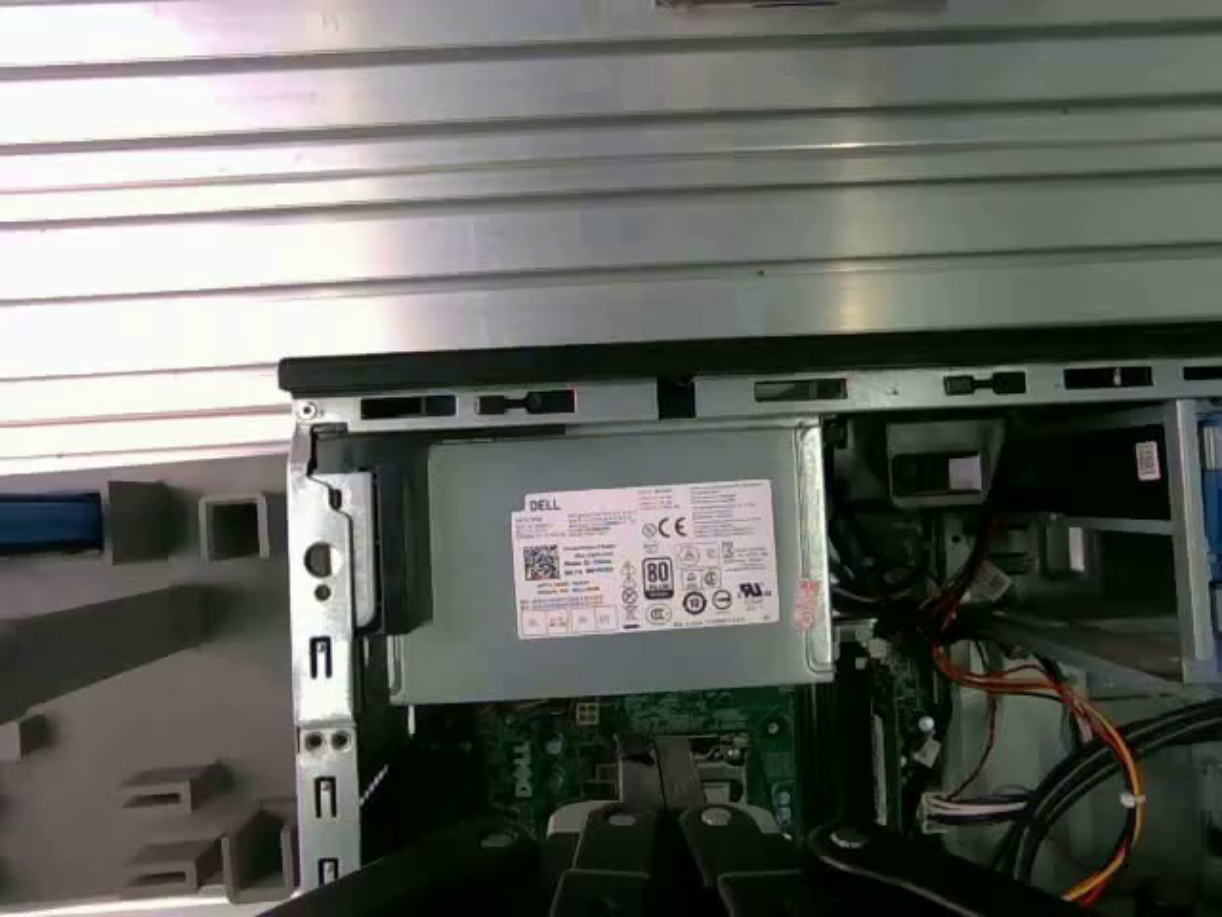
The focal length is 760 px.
Longest side of the power supply — how long in centimeters? A rough figure will do. Just the number.
Answer:
12
5.3 centimetres wide hole, the power supply pass or not
True or false?
Answer:
false
